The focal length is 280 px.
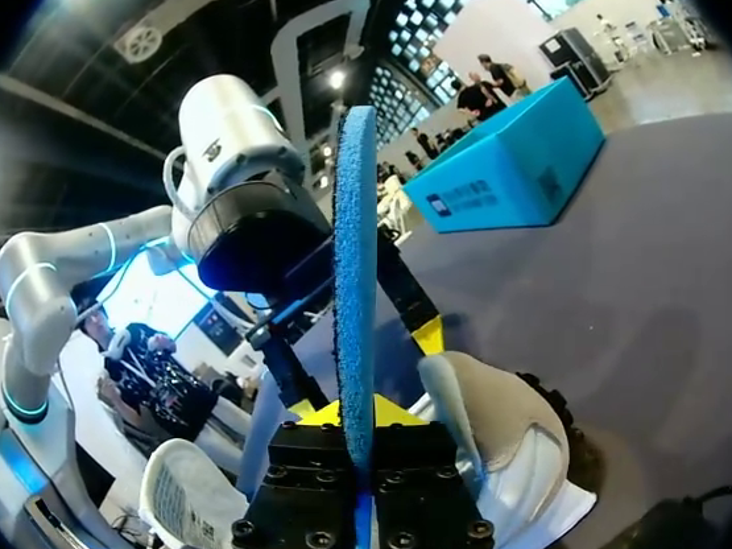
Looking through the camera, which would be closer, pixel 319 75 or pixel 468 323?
pixel 468 323

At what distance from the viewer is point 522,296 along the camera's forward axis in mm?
262

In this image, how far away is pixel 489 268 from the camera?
14.05 inches

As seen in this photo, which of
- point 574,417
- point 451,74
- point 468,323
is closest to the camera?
point 574,417

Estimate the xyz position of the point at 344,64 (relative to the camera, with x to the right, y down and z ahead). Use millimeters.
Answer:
(-516, -5348, 5534)

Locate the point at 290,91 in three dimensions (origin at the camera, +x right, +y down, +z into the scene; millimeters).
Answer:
(-1743, -4345, 5357)

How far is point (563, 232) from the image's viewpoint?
0.28 meters

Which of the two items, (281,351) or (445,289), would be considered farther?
(445,289)

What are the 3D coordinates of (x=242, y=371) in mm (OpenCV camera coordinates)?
(-2099, 1608, 4148)

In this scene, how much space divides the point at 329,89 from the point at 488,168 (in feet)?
24.20

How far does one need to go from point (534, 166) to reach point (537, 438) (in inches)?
13.43

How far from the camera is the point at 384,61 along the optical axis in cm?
583.7

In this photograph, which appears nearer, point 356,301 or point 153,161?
point 356,301

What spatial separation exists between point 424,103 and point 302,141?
3.30m

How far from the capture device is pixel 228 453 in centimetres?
110.0

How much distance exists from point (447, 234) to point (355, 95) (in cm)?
756.7

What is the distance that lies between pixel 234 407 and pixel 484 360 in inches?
57.91

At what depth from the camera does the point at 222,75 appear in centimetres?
24.7

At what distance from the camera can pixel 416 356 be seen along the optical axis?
32.6cm

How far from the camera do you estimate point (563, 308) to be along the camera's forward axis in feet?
0.67

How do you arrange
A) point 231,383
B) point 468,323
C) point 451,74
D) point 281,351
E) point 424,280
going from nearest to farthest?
point 281,351, point 468,323, point 424,280, point 231,383, point 451,74

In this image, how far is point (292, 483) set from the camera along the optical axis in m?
0.06

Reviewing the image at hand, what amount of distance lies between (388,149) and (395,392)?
24.170ft
